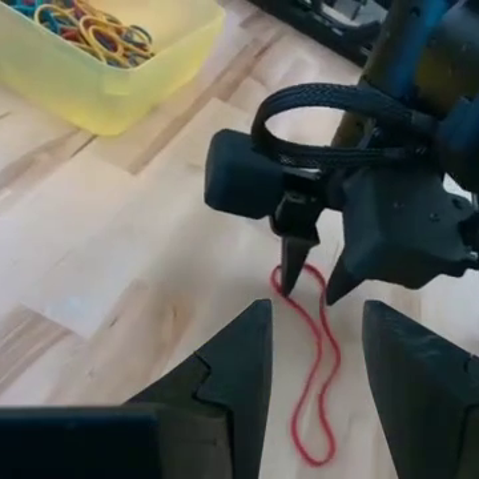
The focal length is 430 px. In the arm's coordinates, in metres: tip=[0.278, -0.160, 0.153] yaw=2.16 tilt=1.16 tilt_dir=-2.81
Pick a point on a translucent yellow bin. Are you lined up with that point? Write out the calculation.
Translucent yellow bin: at (100, 95)
Going straight down, the gripper lands at: (147, 468)
Error right in the image ≈ -0.090 m
Error up in the image ≈ 0.219 m
Image right, in the arm's axes = (cos(yaw), sin(yaw)) = (cos(2.16), sin(2.16)) = (-0.556, 0.831)
Image up, in the arm's axes = (-sin(yaw), cos(yaw)) = (-0.831, -0.556)
Move = error right · image right + error up · image up = -0.090 · (-0.556, 0.831) + 0.219 · (-0.831, -0.556) = (-0.132, -0.197) m
Goal = tip + move = (0.278, -0.160) + (-0.132, -0.197) = (0.146, -0.357) m
Distance to move = √((-0.132)² + (-0.197)²) = 0.237 m
Lined up (within 0.02 m)? 0.237 ≥ 0.02, so no
